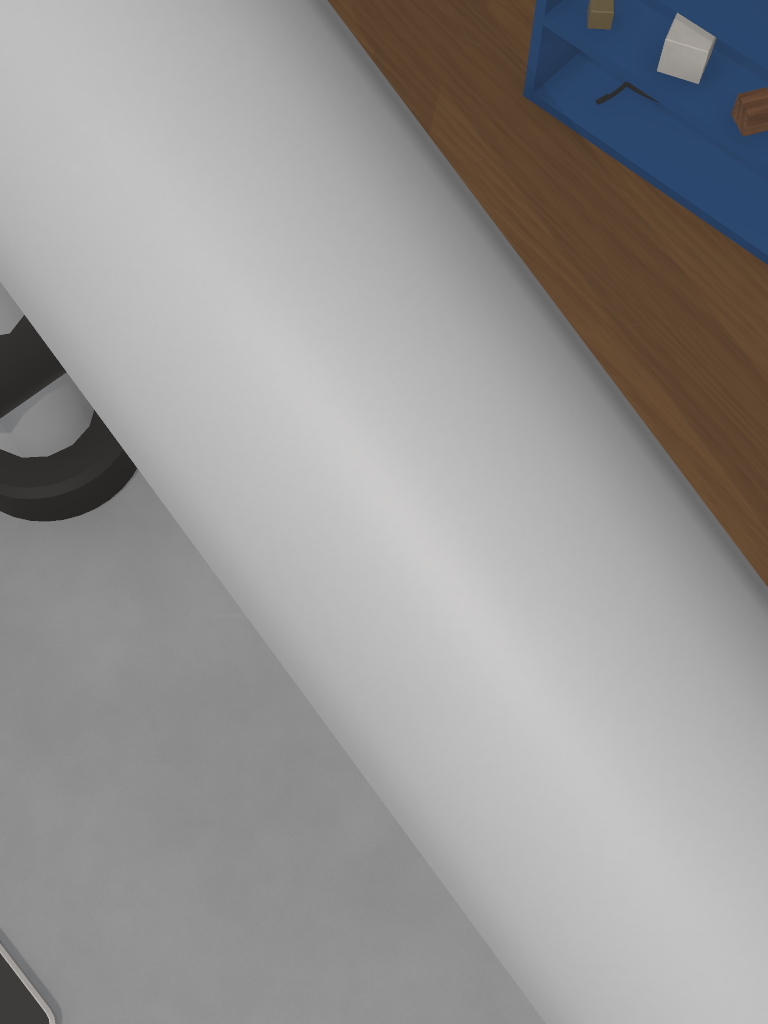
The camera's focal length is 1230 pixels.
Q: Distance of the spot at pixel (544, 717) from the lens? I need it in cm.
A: Approximately 13.2 centimetres
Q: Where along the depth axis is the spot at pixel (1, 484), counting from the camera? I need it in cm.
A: Approximately 57.9 centimetres
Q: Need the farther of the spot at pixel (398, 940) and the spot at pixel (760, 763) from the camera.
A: The spot at pixel (398, 940)
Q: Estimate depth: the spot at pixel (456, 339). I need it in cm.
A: Approximately 13.5 centimetres
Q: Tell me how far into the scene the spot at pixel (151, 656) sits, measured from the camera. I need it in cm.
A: Approximately 58.1 centimetres
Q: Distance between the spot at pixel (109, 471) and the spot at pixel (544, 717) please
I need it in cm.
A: Approximately 48.4 centimetres
